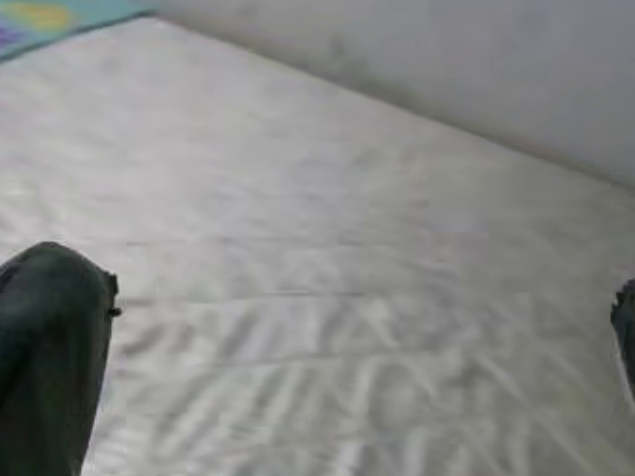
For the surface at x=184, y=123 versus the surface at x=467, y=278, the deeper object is the surface at x=184, y=123.
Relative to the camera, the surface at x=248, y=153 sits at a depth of 1002 millimeters.
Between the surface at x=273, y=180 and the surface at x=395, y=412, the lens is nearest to the surface at x=395, y=412.
